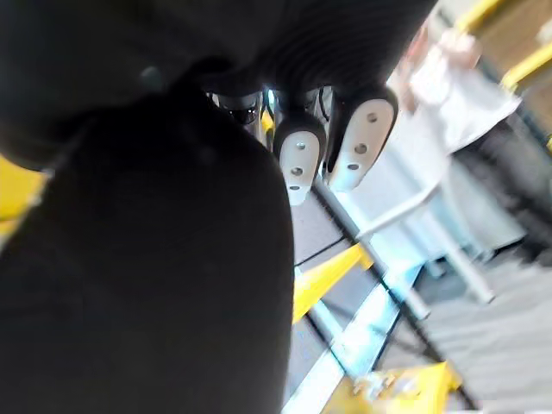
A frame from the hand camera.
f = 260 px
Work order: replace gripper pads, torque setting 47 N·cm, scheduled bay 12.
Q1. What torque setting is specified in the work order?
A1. 47 N·cm

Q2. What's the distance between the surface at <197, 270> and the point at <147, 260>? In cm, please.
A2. 1.2 cm

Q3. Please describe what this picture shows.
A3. The picture shows a tilted, partly blurred view past a large dark shape and two pale-tipped gripper fingers, with yellow parts, white furniture-like legs and a grey floor beyond.

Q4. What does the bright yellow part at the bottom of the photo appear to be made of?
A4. Plastic or painted metal

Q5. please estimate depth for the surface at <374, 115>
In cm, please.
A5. 8.1 cm

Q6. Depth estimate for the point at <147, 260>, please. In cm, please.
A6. 6.0 cm

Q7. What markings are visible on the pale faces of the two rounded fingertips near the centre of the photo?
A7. Each pale face bears a row of small, dark, round or oval spots.

